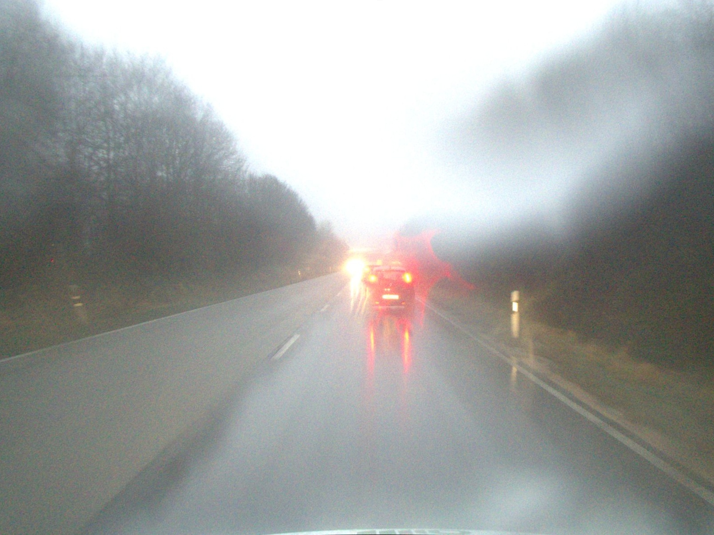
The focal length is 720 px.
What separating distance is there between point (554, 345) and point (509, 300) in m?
2.44

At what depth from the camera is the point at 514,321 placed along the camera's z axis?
15.3 m

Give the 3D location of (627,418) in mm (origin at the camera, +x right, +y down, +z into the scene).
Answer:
(2848, 1517, 7523)

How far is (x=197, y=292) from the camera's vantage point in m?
34.9

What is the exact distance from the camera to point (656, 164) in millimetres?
20476

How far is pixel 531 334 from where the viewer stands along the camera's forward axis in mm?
15167

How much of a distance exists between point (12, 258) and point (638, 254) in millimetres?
18376

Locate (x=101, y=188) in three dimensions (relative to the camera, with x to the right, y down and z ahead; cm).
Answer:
(-1001, -294, 2852)

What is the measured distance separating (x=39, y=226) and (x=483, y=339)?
46.7 ft

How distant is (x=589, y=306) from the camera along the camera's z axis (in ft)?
78.5

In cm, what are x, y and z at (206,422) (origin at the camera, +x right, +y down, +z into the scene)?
(-147, 145, 710)

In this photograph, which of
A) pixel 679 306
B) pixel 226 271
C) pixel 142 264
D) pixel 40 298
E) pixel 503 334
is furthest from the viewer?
pixel 226 271

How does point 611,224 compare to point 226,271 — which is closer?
point 611,224

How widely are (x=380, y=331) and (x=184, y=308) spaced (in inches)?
241

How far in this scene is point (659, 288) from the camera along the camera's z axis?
63.6 feet

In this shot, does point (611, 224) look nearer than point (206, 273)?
Yes

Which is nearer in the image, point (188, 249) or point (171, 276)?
point (171, 276)

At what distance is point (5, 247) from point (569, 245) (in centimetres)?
1799

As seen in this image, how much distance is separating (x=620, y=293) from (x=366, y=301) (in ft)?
25.0

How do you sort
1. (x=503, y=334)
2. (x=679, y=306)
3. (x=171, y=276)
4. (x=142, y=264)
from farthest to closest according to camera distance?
1. (x=171, y=276)
2. (x=142, y=264)
3. (x=679, y=306)
4. (x=503, y=334)

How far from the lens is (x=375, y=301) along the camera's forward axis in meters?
22.9

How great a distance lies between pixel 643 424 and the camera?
23.5ft

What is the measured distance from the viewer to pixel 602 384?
9.31 metres
